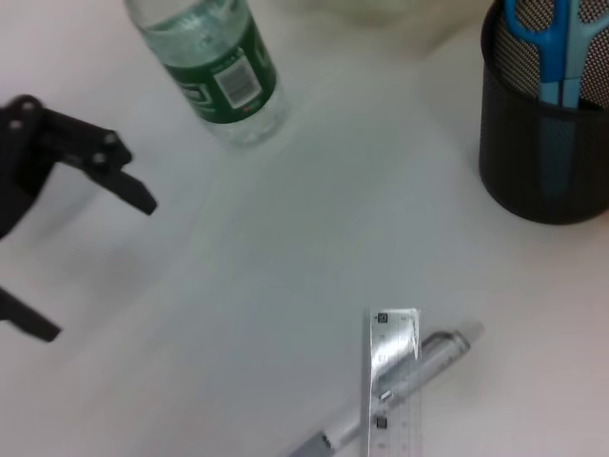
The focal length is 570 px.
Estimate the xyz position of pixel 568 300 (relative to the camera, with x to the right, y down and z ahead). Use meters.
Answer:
(0.129, 0.035, 0.291)

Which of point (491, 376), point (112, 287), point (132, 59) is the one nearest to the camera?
point (491, 376)

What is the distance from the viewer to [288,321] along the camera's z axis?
320 millimetres

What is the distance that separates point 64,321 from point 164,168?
0.379ft

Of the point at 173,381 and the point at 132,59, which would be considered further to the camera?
the point at 132,59

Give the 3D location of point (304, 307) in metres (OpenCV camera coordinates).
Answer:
(-0.003, 0.043, 0.321)

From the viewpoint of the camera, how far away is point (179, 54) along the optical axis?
306mm

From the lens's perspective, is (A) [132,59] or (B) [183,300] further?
(A) [132,59]

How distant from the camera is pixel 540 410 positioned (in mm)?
271

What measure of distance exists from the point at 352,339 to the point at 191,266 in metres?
0.111

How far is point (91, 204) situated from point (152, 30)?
0.144 metres

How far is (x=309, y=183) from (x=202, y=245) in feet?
0.252

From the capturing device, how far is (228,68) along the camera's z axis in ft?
1.050

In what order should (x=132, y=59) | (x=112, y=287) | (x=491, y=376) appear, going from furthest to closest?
(x=132, y=59)
(x=112, y=287)
(x=491, y=376)

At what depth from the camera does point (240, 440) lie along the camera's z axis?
297 mm

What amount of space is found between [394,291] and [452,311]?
0.032 meters

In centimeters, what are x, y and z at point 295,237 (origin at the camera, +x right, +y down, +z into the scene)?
(-0.9, 0.5, 34.3)

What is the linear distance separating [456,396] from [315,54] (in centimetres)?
25.1

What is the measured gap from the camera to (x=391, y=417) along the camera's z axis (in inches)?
11.00

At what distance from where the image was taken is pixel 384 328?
301mm

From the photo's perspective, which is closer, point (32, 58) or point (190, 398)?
point (190, 398)

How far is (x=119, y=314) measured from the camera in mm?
348

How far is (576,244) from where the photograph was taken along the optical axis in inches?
11.91
